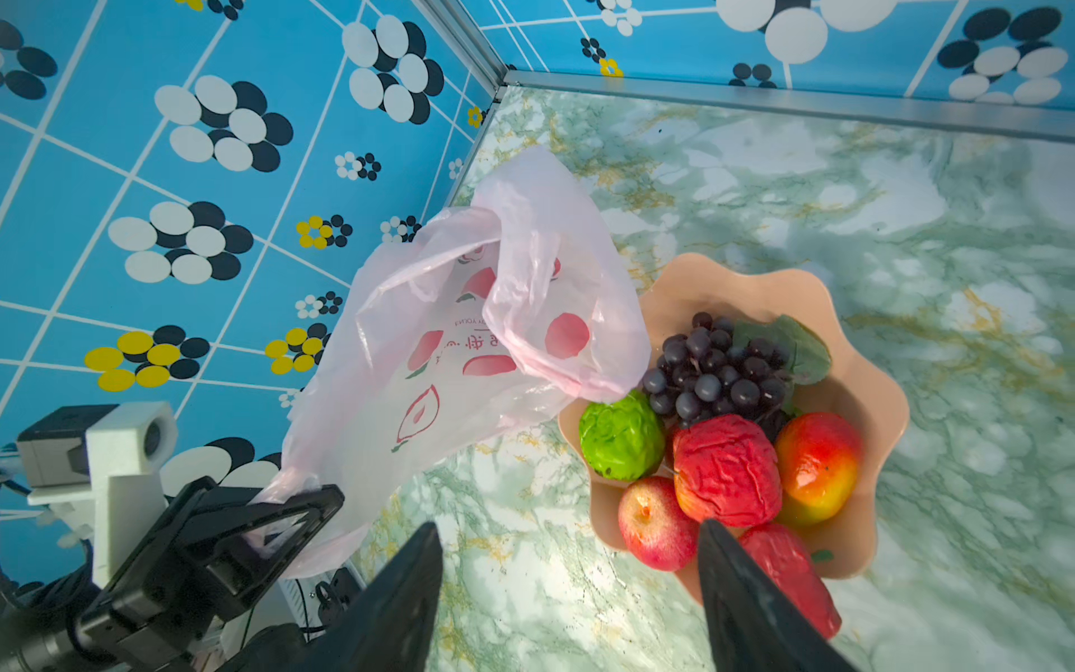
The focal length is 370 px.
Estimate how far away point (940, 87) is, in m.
0.333
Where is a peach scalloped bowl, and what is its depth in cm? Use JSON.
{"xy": [756, 292], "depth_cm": 31.6}
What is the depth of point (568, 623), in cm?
37.3
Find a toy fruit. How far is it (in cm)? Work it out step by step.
Location: (727, 460)
Opposite edges: (674, 480), (775, 465)
Size in pixels = sqrt((775 - 674)^2 + (480 - 465)^2) = 102 px
Physical size: about 6.1 cm
Distance from the camera = focal length * physical size / size in pixels = 370 * 6.1 / 102 = 22.1 cm
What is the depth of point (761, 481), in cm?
22.7
